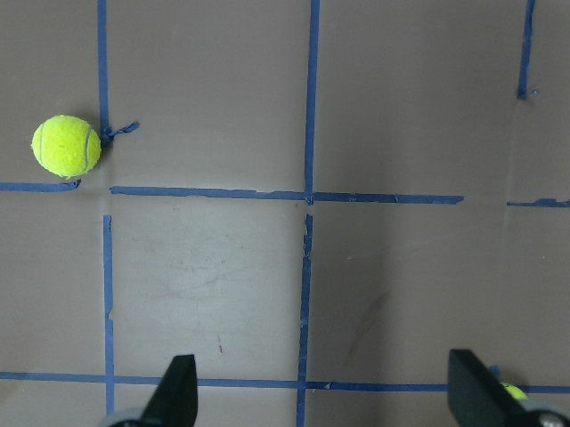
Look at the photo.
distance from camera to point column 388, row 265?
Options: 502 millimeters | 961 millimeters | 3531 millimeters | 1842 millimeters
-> 502 millimeters
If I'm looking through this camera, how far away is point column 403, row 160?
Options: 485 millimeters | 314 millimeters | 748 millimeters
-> 485 millimeters
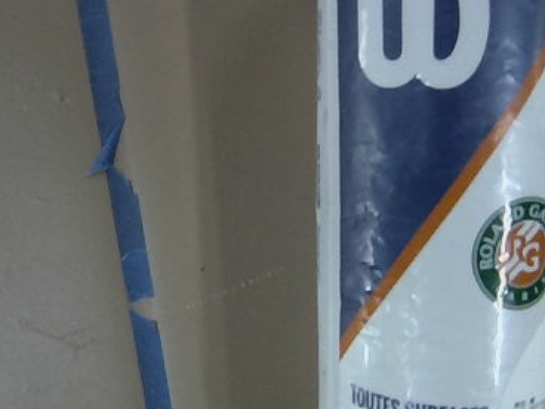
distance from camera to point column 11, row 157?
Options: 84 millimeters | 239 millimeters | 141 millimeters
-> 239 millimeters
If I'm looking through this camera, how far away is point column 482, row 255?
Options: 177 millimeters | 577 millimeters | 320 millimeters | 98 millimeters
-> 177 millimeters
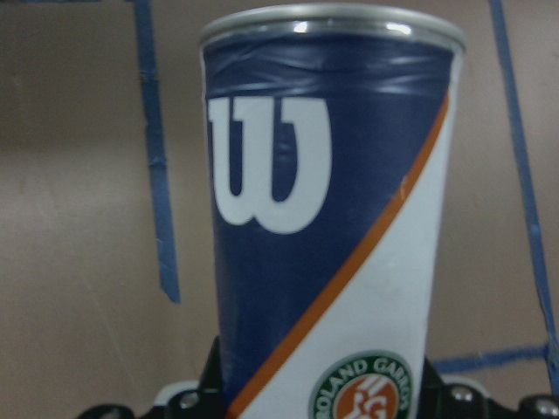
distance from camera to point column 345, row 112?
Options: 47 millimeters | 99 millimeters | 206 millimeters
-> 99 millimeters
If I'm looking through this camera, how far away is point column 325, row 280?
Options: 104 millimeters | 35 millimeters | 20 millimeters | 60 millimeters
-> 104 millimeters
